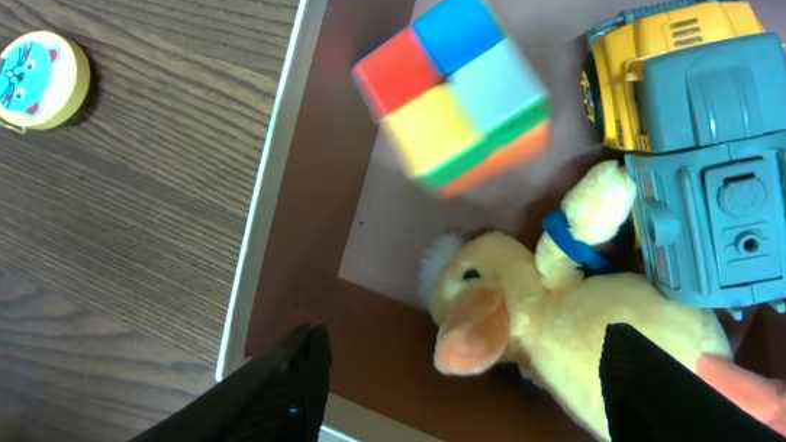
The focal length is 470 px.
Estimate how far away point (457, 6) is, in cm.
15.6
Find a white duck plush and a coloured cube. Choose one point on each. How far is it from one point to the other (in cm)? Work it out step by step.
White duck plush: pixel (516, 309), depth ~ 16.9 cm
Coloured cube: pixel (450, 84), depth ~ 15.7 cm
Gap in the image plane ~ 8.2 cm
Depth gap = 16.9 - 15.7 = 1.2 cm
Distance = sqrt(gap in the image plane**2 + depth gap**2) = sqrt(8.2**2 + 1.2**2) = 8.3 cm
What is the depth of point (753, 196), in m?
0.13
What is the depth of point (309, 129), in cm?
15.0
